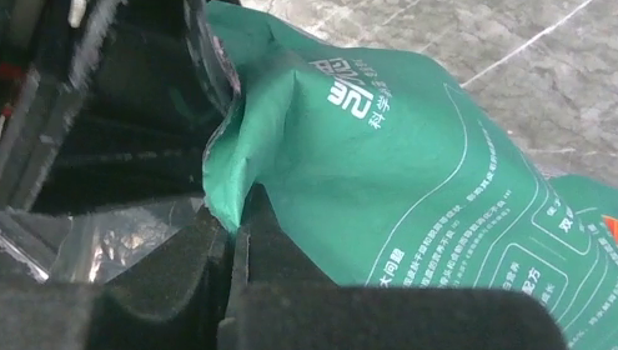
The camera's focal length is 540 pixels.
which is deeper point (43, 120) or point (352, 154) Point (352, 154).
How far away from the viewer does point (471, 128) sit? Around 162 mm.
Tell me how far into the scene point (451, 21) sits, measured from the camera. Around 423 mm.
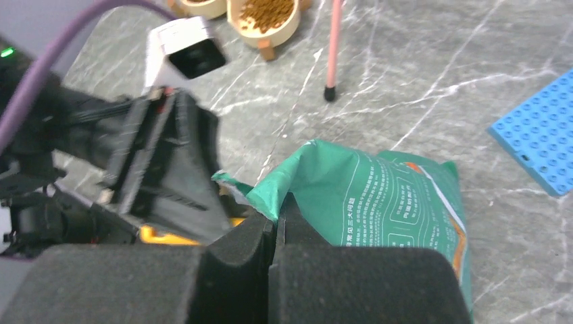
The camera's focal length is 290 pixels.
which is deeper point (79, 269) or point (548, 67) Point (548, 67).
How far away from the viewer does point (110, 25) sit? Around 641 mm.
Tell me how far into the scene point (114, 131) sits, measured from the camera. Around 223 mm.
